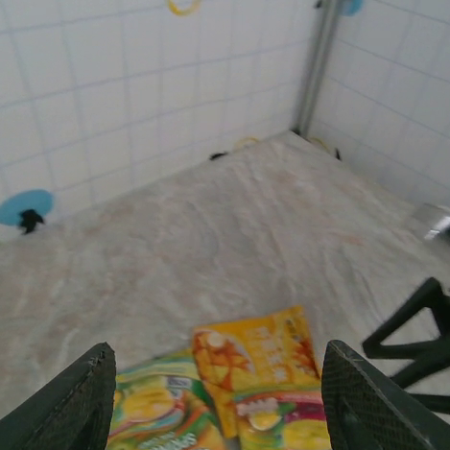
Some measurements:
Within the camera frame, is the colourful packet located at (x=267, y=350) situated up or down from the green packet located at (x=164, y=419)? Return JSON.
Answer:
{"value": "up"}
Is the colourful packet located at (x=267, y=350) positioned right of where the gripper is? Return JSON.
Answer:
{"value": true}
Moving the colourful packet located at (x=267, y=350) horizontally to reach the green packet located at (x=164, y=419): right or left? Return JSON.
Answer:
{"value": "left"}
